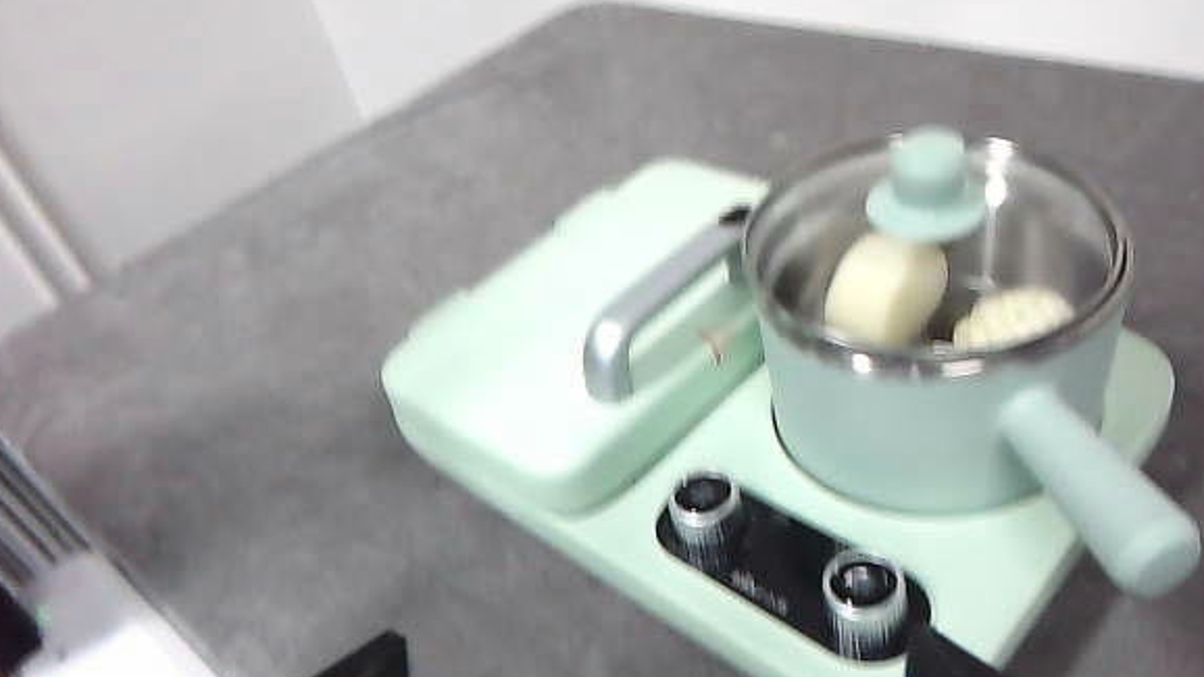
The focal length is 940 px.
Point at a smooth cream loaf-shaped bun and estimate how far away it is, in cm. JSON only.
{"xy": [888, 286], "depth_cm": 42.7}
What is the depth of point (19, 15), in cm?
118.6
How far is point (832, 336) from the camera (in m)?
0.37
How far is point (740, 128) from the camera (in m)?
0.81
